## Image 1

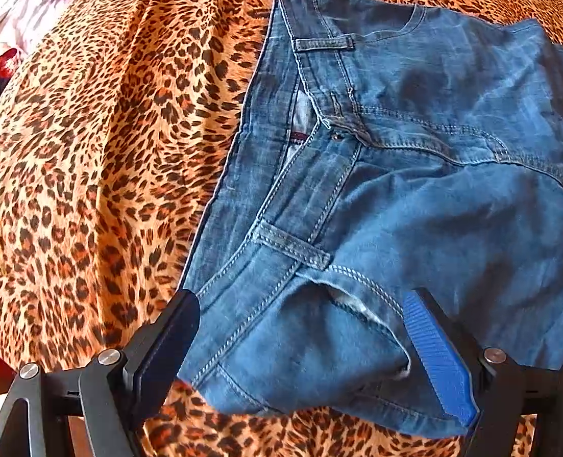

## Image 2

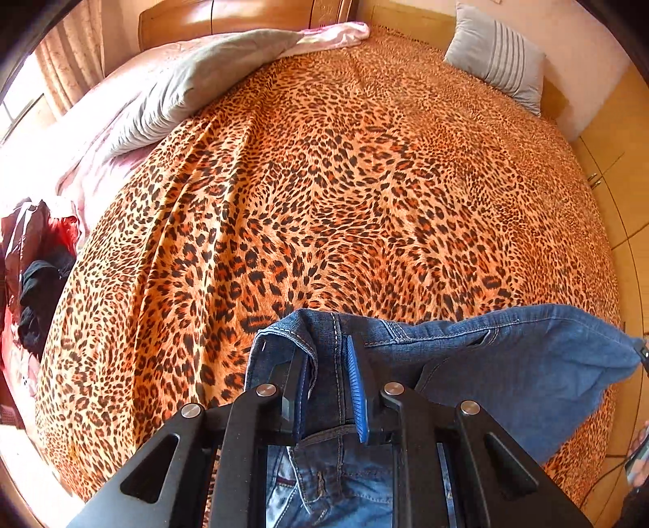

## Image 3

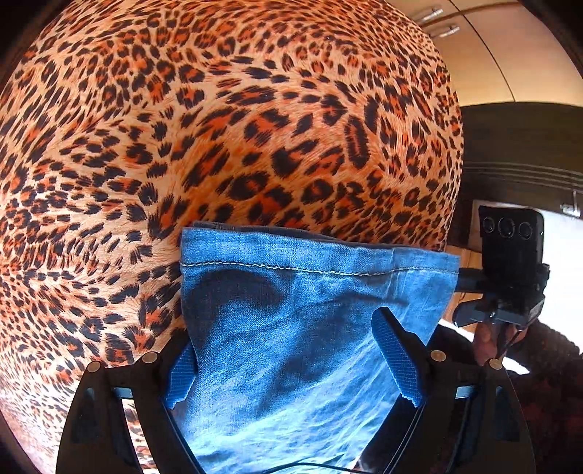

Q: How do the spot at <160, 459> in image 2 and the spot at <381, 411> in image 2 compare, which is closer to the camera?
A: Pretty sure it's the spot at <160, 459> in image 2.
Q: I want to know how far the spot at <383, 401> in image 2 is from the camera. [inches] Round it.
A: It's roughly 3 inches from the lens.
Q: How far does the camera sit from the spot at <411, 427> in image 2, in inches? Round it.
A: The camera is 2 inches from the spot at <411, 427> in image 2.
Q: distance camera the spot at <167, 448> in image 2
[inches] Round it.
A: 2 inches.
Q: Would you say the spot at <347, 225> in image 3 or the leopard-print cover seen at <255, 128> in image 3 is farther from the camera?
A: Farther: the spot at <347, 225> in image 3
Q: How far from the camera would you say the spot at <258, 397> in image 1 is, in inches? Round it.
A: 7 inches.
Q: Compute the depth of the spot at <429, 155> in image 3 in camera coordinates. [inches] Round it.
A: 6 inches or so.
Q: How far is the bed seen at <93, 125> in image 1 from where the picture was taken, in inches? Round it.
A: Estimated at 10 inches.
